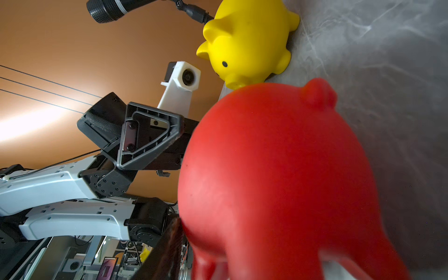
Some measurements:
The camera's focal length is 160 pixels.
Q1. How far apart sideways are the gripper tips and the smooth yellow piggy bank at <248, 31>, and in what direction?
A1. Right: 3.0 cm

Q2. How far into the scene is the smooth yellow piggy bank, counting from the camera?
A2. 17.0 cm

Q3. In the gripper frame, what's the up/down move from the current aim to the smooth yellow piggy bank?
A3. Up: 10.7 cm

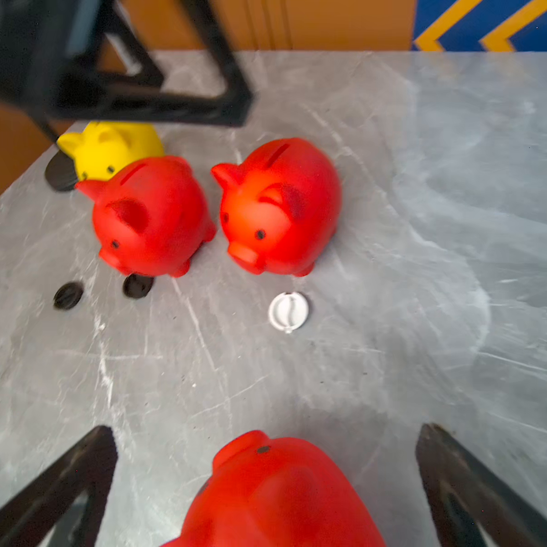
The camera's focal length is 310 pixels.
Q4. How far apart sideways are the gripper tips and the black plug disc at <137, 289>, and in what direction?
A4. Left: 14.9 cm

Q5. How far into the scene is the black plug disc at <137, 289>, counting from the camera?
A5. 34.8 cm

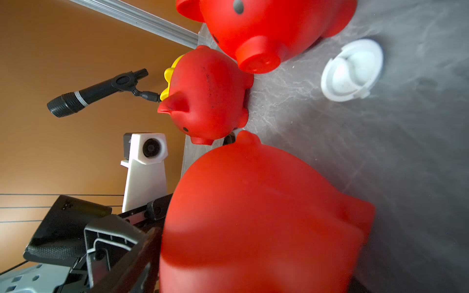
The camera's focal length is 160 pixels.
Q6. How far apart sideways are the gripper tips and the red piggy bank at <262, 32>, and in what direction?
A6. Right: 2.0 cm

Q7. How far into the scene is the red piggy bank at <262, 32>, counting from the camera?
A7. 10.3 cm

